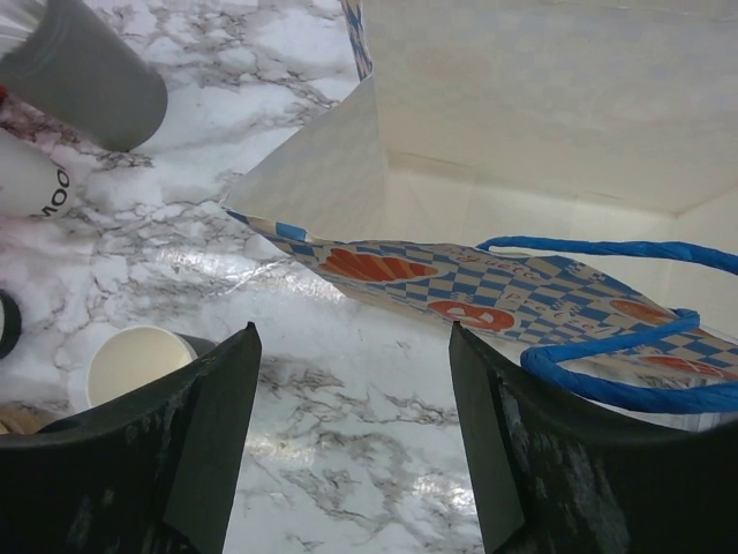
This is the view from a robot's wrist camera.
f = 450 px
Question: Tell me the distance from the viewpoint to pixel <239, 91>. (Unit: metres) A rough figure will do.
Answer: It's about 0.48 m away.

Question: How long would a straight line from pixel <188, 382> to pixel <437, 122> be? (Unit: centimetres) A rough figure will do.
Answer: Somewhere around 30 cm.

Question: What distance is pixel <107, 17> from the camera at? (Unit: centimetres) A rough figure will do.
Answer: Somewhere near 52 cm.

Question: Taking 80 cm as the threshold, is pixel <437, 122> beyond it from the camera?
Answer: Nope.

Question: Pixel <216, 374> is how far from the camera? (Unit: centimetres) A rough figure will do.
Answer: Pixel <216, 374> sits about 11 cm away.

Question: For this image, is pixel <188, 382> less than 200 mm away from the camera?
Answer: Yep.

